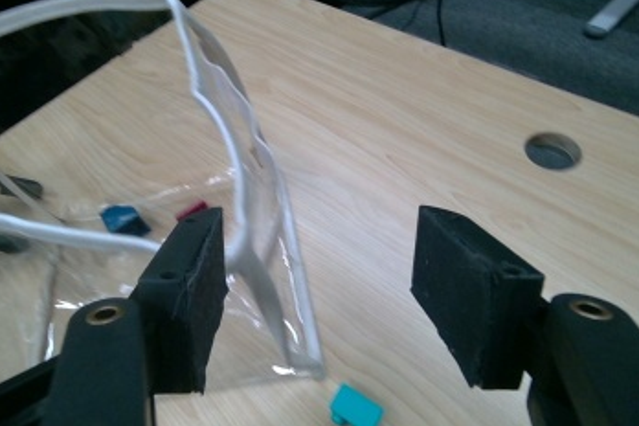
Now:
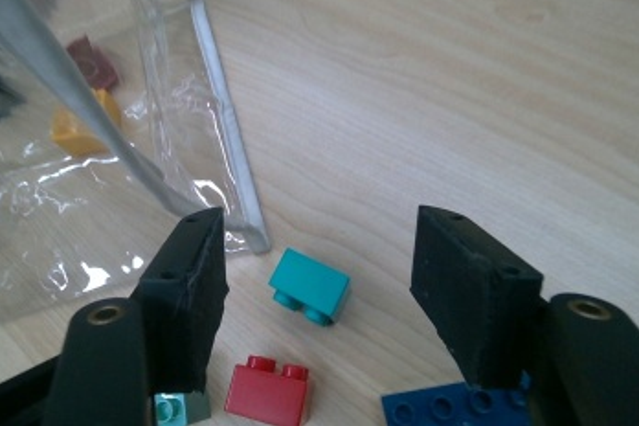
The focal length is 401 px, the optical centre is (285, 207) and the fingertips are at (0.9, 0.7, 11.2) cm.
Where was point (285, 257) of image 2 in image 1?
[341, 391]
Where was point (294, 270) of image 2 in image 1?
[346, 399]
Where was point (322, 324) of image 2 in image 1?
out of view
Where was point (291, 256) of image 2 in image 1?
[345, 390]
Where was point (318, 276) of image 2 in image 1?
[362, 405]
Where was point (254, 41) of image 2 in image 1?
[319, 214]
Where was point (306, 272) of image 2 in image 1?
[354, 401]
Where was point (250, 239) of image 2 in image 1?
[314, 371]
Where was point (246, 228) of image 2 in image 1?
[312, 364]
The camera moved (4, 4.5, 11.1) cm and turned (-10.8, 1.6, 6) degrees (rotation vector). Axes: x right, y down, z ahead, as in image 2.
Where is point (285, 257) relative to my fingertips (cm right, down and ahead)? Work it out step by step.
Same point in image 1: (341, 391)
Lens distortion: small
Without the rotation = (341, 391) rotated by (10.8, -1.6, -6) degrees = (340, 300)
Disparity in x = 340 - 285 = 55 px
Pixels from centre = 340 - 285 = 55 px
Depth = (focal length · move right - pixels from centre · move ahead) / disparity = (401 · 4 - 55 · 11.1) / 55 = (1604 - 610.5) / 55 = 993.5 / 55 = 18.1 cm
Right of the camera = (x - centre x) · depth / focal length = (285 - 285) · 18.1 / 401 = 0.0 cm
Down from the camera = (y - centre y) · depth / focal length = (257 - 207) · 18.1 / 401 = 2.3 cm
From the fingertips = (right, down, depth) - fingertips = (0.0, 2.3, 18.1) - (0.9, 0.7, 11.2) = (-0.9, 1.6, 6.9) cm
Is that point where the fingertips would close? no
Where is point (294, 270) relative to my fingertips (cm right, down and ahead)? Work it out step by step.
Same point in image 1: (346, 399)
Lens distortion: small
Without the rotation = (346, 399) rotated by (10.8, -1.6, -6) degrees = (346, 306)
Disparity in x = 346 - 294 = 52 px
Pixels from centre = 346 - 285 = 61 px
Depth = (focal length · move right - pixels from centre · move ahead) / disparity = (401 · 4 - 61 · 11.1) / 52 = (1604 - 677.1) / 52 = 926.9 / 52 = 17.8 cm
Right of the camera = (x - centre x) · depth / focal length = (294 - 285) · 17.8 / 401 = 0.4 cm
Down from the camera = (y - centre y) · depth / focal length = (270 - 207) · 17.8 / 401 = 2.8 cm
From the fingertips = (right, down, depth) - fingertips = (0.4, 2.8, 17.8) - (0.9, 0.7, 11.2) = (-0.5, 2.1, 6.6) cm
Is that point where the fingertips would close? no
